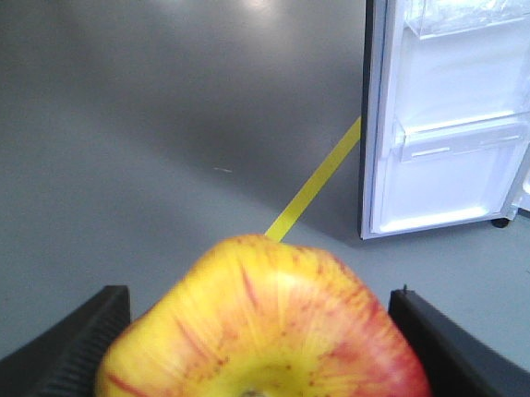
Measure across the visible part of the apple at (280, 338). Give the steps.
Actual span ~ 5.8 cm
Endpoints: (117, 338), (403, 338)
Span in pixels = 403 - 117 = 286 px
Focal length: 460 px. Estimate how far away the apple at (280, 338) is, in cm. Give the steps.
Depth = focal length * actual span / span in pixels = 460 * 5.8 / 286 = 9.3 cm
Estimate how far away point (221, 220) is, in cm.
140.9
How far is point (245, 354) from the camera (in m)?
0.089
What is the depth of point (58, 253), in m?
1.414
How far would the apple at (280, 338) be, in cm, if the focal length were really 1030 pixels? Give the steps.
Depth = focal length * actual span / span in pixels = 1030 * 5.8 / 286 = 20.9 cm
